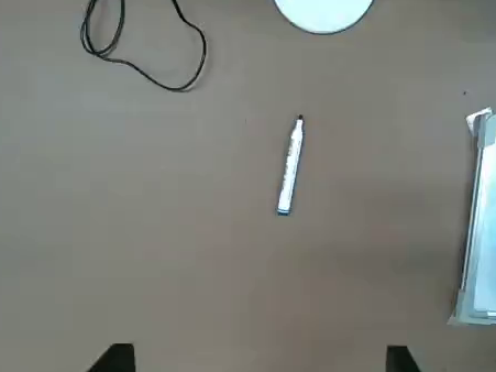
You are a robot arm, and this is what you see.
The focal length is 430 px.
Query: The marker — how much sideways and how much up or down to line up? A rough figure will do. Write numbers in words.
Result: Two centimetres to the right and ten centimetres up
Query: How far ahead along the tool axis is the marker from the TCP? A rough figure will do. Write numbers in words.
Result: Forty-three centimetres
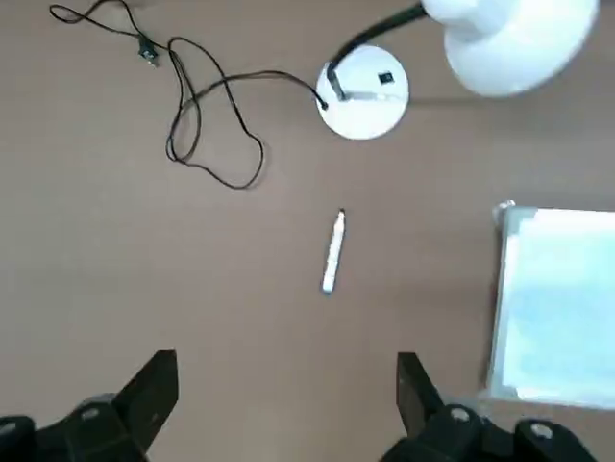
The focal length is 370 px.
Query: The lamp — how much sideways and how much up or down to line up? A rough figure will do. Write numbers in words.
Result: Sixteen centimetres to the right and eighteen centimetres up
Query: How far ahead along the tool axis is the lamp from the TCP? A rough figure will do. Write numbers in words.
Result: Sixteen centimetres
